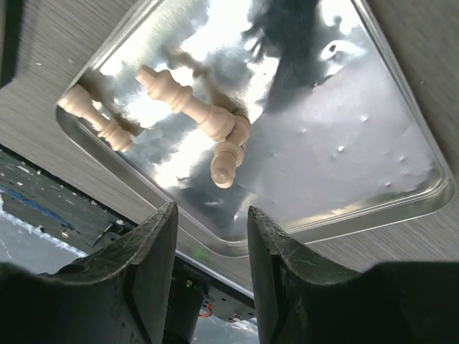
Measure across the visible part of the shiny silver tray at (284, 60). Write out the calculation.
Physical size ≈ 19.9 cm
Edges: (84, 149), (407, 85)
Apparent size = √((407 − 84)² + (149 − 85)²) = 329 px
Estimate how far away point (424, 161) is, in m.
0.173
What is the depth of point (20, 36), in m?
0.179
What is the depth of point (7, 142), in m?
0.256
